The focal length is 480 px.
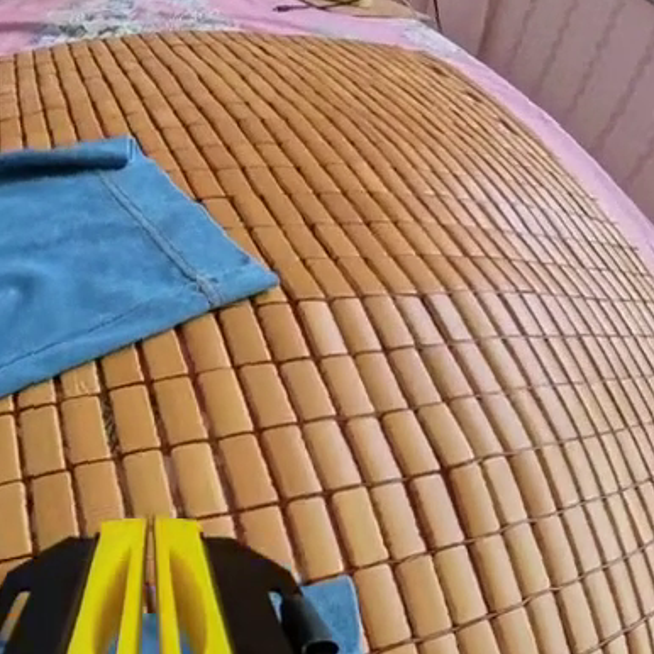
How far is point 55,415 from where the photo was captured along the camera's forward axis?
0.694ft

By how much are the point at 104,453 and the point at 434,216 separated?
1.105 ft

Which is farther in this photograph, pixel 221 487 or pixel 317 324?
pixel 317 324

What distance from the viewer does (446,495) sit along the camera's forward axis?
25.0cm

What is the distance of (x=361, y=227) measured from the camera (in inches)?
14.99

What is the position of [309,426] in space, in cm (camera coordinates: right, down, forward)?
(-0.9, 5.1, 25.0)

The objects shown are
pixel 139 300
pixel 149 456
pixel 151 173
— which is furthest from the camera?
pixel 151 173

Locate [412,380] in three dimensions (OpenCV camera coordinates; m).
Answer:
(0.051, 0.029, 0.294)

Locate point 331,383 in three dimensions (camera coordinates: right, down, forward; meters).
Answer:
(0.002, 0.031, 0.274)

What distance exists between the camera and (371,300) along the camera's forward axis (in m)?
0.33

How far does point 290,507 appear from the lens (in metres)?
0.22

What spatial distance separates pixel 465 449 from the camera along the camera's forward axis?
0.890 ft

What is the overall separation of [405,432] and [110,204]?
24.7 cm

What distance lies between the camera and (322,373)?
0.912 feet

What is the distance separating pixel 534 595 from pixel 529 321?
203mm

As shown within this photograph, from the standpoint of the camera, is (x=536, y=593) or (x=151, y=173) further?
(x=151, y=173)

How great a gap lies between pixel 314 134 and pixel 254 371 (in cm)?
29.6

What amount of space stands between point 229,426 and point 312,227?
0.18 metres

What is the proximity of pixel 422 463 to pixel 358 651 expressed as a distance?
10.7 cm

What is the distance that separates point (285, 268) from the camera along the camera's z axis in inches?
12.72

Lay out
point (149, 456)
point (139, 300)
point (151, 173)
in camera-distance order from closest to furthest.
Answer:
1. point (149, 456)
2. point (139, 300)
3. point (151, 173)

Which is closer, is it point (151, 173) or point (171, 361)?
point (171, 361)

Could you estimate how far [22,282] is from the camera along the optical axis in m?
0.26
